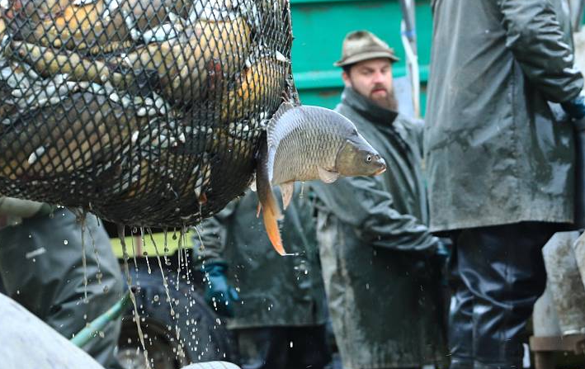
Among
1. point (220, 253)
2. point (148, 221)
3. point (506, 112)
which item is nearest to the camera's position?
point (148, 221)

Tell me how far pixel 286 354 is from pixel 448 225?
13.1 ft

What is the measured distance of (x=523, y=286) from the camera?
371 inches

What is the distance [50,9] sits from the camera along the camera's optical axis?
12.9 ft

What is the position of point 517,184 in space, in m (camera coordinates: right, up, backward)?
(0.93, 0.00, -9.36)

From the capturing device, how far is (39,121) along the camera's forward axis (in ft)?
13.1

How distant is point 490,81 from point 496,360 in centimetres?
117

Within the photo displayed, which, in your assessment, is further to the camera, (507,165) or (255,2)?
(507,165)

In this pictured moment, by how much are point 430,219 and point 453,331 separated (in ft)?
1.71

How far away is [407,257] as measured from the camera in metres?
11.2

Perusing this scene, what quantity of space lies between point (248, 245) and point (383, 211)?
2572 millimetres

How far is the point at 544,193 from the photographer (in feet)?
30.5

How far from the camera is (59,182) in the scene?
4188 millimetres

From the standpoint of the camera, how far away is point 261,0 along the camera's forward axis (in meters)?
4.40

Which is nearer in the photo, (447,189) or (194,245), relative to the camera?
(447,189)

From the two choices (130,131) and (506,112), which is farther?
(506,112)

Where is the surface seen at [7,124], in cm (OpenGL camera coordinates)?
(-50, 11, -399)

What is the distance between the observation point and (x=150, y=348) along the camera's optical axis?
1450 cm

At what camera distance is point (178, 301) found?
1405 cm

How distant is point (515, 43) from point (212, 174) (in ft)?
16.3

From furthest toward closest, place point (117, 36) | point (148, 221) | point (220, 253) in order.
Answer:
point (220, 253)
point (148, 221)
point (117, 36)

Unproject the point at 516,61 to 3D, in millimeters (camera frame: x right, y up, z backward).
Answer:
(937, 513, -9487)

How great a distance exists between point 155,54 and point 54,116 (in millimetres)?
209
